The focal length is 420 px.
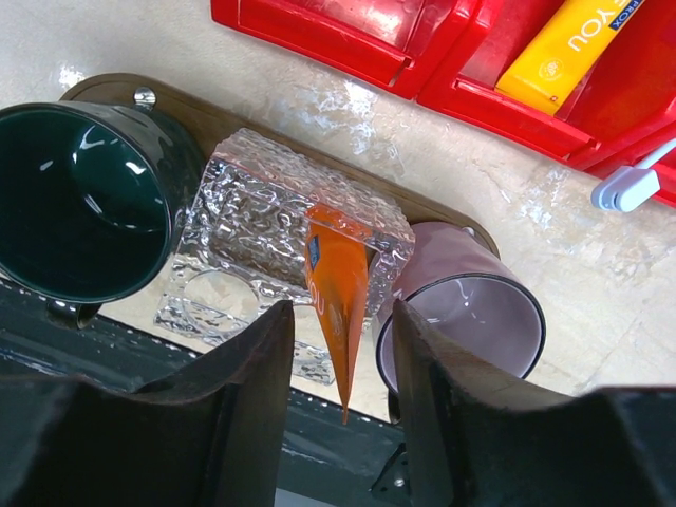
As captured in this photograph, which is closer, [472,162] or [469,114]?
[469,114]

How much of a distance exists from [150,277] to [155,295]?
141mm

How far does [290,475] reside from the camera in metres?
0.397

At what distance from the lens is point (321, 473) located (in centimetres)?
39.9

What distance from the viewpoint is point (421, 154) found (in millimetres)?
287

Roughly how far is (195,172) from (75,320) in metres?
0.099

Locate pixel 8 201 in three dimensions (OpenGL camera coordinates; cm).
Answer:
(-15.9, 2.8, -19.3)

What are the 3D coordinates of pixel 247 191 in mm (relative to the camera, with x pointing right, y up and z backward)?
(-43, 30, -182)

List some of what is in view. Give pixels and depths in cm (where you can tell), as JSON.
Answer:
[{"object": "dark green cup", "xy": [74, 202], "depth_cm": 23.7}, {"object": "mauve cup", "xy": [465, 306], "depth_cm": 29.1}, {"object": "orange toothpaste", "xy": [338, 286], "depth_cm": 15.1}, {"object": "dark brown tray", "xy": [107, 86], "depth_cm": 23.4}, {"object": "clear glass holder", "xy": [265, 202]}]

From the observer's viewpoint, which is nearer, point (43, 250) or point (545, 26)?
point (43, 250)

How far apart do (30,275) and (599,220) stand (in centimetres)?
36.4

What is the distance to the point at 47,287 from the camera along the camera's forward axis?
0.190 metres

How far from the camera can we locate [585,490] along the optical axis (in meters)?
0.039

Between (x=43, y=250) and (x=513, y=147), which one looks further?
(x=513, y=147)

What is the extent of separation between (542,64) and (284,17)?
15.7 centimetres

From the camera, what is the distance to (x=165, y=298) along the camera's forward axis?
7.95 inches

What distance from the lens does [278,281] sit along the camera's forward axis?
201 millimetres

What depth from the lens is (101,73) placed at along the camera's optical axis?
0.254m
